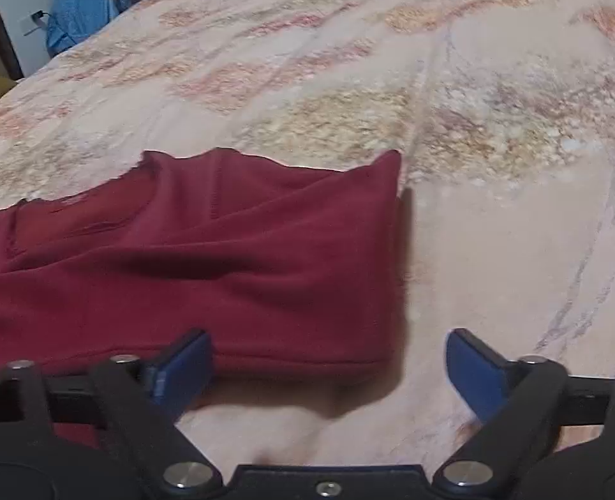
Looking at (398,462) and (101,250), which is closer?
(398,462)

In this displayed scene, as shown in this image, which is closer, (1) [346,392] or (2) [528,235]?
(1) [346,392]

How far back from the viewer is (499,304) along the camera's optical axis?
0.210 meters

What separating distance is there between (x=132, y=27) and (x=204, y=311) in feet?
4.226

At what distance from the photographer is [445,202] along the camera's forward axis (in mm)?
281

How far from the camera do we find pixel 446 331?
0.211m

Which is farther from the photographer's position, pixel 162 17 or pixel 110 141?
pixel 162 17

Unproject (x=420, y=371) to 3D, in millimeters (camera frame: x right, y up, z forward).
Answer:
(49, -53, 200)

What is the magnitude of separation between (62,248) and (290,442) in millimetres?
252

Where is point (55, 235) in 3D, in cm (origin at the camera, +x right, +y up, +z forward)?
(-21.9, 1.0, 37.3)

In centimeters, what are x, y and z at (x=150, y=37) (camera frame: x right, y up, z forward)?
(-41.2, 54.1, 110.1)

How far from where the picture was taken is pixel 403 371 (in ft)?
0.663

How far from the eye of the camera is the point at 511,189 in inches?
10.52

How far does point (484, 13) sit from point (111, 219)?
48.5 cm

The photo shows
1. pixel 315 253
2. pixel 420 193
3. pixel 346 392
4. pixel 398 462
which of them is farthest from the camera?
pixel 420 193

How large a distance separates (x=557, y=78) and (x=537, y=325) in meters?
0.258

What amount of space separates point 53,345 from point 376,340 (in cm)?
18.4

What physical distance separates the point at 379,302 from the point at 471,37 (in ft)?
1.266

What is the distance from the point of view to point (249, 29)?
851mm

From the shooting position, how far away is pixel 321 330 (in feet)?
0.669

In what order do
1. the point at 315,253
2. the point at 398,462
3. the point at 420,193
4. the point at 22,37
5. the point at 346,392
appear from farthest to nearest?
the point at 22,37 → the point at 420,193 → the point at 315,253 → the point at 346,392 → the point at 398,462

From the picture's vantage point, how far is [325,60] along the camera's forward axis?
0.525 meters

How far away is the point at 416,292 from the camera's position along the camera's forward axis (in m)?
0.234
